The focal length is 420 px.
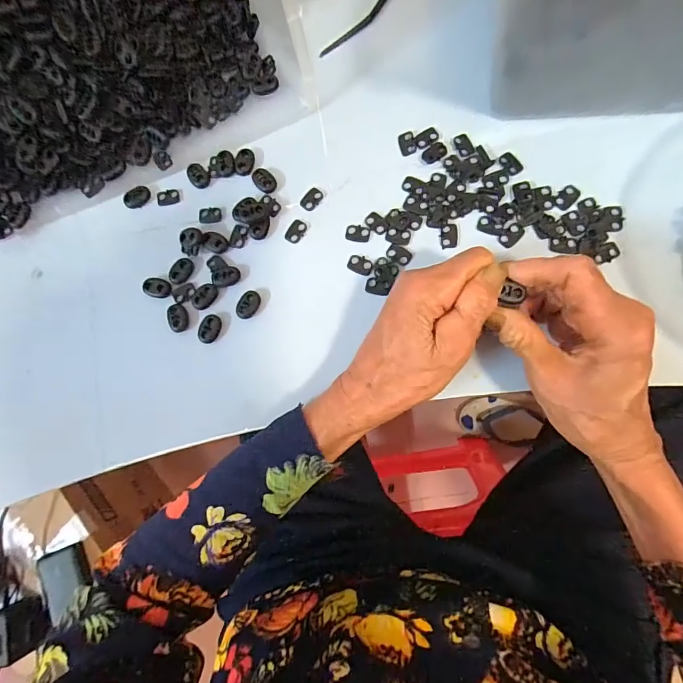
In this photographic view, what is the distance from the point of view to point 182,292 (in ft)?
1.07

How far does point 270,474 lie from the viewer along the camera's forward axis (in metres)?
0.26

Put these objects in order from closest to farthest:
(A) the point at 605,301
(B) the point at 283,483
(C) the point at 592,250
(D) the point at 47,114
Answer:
(A) the point at 605,301
(B) the point at 283,483
(C) the point at 592,250
(D) the point at 47,114

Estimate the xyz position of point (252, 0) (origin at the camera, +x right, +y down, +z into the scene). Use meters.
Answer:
(-0.072, -0.275, 0.338)

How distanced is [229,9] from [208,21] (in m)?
0.02

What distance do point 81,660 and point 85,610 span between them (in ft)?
0.09

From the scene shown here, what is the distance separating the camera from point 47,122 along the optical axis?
0.32 metres

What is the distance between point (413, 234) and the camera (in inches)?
12.32

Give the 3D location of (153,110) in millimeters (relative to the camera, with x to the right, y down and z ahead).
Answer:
(-148, -182, 330)

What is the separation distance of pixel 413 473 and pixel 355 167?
2.562 feet

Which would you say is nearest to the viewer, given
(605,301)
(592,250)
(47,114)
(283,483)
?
(605,301)

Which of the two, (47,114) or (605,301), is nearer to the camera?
(605,301)

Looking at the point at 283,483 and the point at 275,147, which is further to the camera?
the point at 275,147

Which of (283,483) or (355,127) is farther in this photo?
(355,127)

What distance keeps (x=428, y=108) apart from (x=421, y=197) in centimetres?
7.1

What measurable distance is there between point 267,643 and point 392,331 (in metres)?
0.28

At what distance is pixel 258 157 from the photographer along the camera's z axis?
0.34 meters

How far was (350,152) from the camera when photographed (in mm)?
328

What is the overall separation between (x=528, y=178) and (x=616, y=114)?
0.08 meters

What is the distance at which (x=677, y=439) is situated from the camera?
472mm

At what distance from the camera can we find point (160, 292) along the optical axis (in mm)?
324

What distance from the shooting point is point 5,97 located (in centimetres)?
31.1

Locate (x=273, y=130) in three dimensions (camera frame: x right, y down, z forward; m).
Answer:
(-0.055, -0.169, 0.337)
